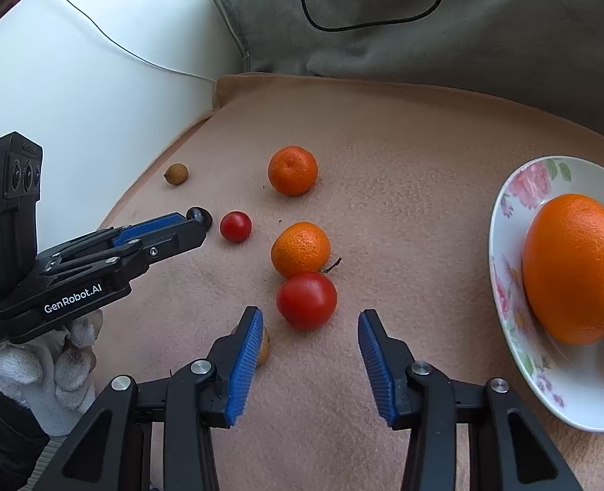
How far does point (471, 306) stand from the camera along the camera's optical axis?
131 millimetres

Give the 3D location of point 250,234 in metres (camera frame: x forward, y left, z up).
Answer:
(0.221, 0.042, 0.009)

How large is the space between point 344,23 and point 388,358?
0.321m

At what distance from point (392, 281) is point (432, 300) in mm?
27

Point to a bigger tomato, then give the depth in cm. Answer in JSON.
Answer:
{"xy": [306, 301], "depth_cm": 14.2}

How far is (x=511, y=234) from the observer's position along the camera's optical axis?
0.397ft

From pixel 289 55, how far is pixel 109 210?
0.356m

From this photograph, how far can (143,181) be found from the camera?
0.354 m

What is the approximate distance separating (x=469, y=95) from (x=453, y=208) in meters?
0.147

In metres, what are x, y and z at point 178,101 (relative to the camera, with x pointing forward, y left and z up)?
(0.355, 0.193, 0.224)

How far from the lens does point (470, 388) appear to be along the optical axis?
0.065m

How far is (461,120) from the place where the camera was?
0.684 ft

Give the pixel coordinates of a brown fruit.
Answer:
(264, 348)

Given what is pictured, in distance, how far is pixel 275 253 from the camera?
0.167 meters

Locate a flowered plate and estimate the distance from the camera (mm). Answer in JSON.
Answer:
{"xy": [527, 179], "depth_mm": 129}

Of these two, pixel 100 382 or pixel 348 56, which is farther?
pixel 348 56

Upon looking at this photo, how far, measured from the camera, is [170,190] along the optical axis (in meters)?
0.312

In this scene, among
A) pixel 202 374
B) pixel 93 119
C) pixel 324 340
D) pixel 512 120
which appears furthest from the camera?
pixel 93 119

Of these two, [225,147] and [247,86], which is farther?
[247,86]

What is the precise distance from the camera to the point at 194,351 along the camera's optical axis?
0.565 ft
